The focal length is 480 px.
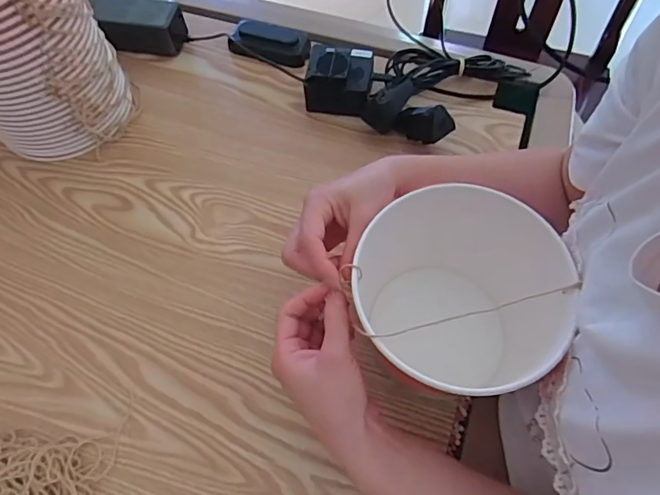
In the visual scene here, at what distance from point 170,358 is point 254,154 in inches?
10.01

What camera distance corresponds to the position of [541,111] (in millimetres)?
628

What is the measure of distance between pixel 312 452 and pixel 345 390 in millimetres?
129

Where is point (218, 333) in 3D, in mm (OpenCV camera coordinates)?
(-110, 85, 477)

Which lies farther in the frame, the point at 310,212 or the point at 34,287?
the point at 34,287

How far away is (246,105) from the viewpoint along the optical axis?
0.61 meters

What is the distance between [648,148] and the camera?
0.31 metres

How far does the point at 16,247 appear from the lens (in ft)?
1.72

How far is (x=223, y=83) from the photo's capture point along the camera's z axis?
2.076ft

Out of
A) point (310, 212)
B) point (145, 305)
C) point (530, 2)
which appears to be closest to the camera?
point (310, 212)

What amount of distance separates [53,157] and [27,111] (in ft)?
0.23

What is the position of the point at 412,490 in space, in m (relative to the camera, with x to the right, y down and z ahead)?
(0.056, 0.167, 0.332)

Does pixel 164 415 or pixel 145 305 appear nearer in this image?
pixel 164 415

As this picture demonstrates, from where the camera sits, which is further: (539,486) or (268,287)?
(268,287)

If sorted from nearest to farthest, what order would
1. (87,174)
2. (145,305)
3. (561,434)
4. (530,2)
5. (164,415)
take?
(561,434)
(164,415)
(145,305)
(87,174)
(530,2)

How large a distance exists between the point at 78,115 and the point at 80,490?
1.242ft

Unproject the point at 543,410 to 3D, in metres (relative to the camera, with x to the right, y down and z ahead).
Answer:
(0.151, 0.115, 0.343)

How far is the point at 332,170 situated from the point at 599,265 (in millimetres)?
317

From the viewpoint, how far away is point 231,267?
1.680 feet

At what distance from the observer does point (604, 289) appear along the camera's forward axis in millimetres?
314

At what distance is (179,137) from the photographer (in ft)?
1.94

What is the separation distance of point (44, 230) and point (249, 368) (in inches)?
11.12

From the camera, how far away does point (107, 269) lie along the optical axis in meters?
0.51
